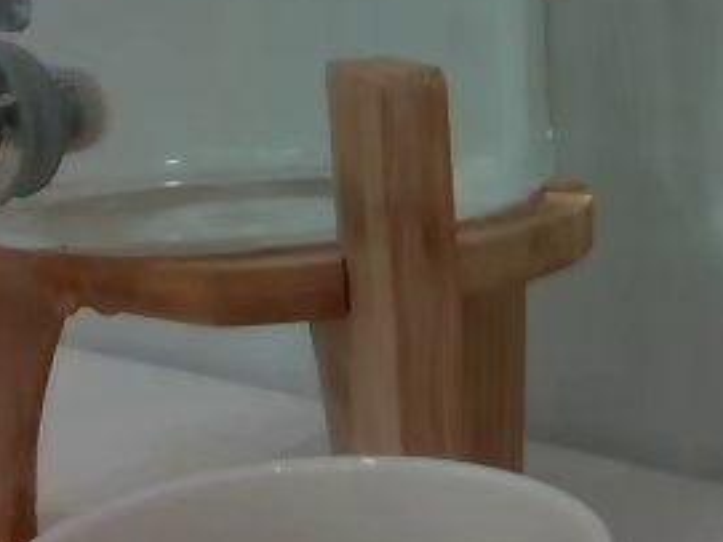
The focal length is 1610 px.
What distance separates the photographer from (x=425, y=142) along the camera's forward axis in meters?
0.311

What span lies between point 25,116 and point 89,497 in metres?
0.210

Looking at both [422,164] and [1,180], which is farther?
[1,180]

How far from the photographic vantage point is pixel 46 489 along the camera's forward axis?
54.2 cm

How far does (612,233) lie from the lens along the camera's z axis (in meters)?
0.521

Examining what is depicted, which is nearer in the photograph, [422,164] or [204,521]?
[204,521]

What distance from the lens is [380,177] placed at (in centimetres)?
31.5

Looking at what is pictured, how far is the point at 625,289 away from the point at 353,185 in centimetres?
21.7

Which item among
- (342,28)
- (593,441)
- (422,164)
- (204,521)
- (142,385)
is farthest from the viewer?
(142,385)

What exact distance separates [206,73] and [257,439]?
0.253 metres

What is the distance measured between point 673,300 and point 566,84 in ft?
0.257

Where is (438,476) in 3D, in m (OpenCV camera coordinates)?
(0.012, 0.030, 0.244)

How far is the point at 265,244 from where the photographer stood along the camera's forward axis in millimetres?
351

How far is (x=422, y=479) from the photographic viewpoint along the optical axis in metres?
0.244

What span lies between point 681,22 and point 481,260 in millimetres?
169

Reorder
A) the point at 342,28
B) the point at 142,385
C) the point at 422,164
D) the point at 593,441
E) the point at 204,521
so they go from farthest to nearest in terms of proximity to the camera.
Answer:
the point at 142,385
the point at 593,441
the point at 342,28
the point at 422,164
the point at 204,521

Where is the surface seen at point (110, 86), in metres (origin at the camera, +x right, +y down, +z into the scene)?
(-0.054, -0.040, 0.354)

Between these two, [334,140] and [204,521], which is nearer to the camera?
[204,521]

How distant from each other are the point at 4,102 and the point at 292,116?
59mm

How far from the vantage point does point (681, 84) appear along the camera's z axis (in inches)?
19.27

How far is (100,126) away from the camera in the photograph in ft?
1.165

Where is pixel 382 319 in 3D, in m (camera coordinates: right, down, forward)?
(0.004, 0.010, 0.325)

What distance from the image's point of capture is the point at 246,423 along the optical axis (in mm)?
601
